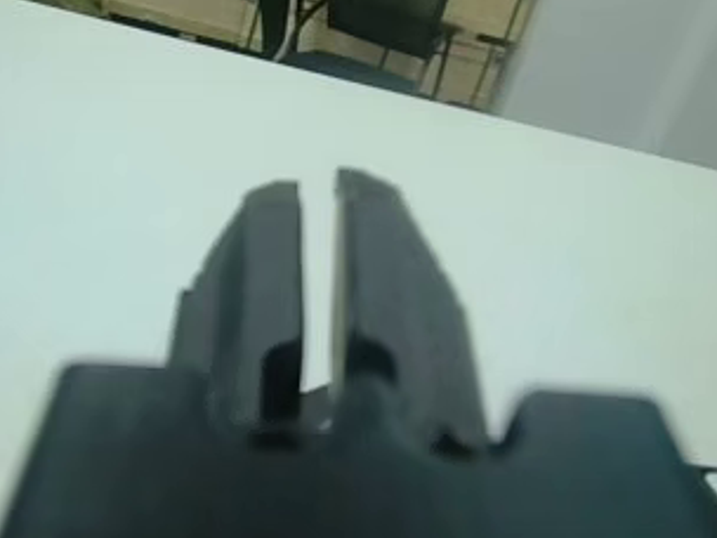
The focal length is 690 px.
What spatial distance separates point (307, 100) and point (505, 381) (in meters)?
0.373

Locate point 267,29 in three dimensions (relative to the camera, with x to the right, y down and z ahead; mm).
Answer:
(-343, -906, 2591)

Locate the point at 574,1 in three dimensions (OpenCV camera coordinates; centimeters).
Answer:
(74.7, -93.1, 243.5)

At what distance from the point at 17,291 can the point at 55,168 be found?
0.113 m

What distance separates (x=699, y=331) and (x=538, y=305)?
0.095m

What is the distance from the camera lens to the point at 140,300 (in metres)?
0.253

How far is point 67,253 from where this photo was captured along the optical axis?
267mm

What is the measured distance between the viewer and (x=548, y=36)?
2.505 meters

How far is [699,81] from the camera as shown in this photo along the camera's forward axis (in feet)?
7.892

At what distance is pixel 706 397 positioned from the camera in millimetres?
312

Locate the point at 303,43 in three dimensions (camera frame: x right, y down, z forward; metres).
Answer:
(-0.218, -0.885, 2.696)

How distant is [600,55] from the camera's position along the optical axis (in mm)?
2475

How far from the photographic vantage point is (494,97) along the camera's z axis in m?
2.876

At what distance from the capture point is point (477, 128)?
667mm

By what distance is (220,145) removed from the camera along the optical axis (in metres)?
0.426
